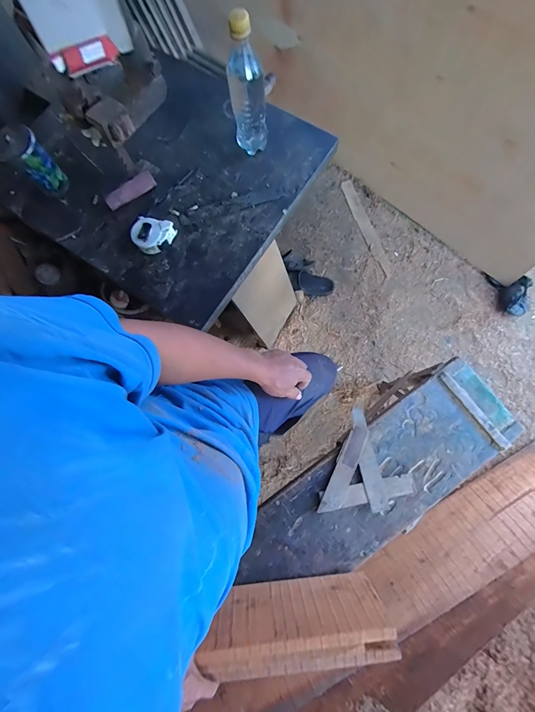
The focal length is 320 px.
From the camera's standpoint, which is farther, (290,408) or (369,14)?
(369,14)

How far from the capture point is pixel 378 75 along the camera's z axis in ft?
4.274

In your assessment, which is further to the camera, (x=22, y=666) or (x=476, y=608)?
(x=476, y=608)

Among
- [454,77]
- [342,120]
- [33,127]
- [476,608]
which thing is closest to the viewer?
[33,127]

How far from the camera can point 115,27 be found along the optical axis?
34.6 centimetres

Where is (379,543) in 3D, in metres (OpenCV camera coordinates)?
(0.291, 0.487, 0.840)

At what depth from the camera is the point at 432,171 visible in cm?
141.0

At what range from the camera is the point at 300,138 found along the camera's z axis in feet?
2.188

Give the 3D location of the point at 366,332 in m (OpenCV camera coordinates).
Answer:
(0.451, -0.109, 1.475)

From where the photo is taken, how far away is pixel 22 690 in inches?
4.69

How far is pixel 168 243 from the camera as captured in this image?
0.617 m

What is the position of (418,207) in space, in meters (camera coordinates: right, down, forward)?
(0.717, -0.703, 1.538)

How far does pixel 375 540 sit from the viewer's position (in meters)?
0.843

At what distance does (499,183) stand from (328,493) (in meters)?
1.384

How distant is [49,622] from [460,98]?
5.622 feet

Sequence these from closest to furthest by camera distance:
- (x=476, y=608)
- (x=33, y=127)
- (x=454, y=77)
1. (x=33, y=127)
2. (x=476, y=608)
3. (x=454, y=77)

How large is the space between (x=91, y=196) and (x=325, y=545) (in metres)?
0.982

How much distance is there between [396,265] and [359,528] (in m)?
1.162

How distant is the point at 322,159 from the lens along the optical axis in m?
0.647

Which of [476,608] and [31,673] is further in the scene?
[476,608]

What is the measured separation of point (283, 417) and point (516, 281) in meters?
1.363

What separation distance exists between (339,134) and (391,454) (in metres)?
1.505

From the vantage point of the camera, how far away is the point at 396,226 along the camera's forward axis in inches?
62.28
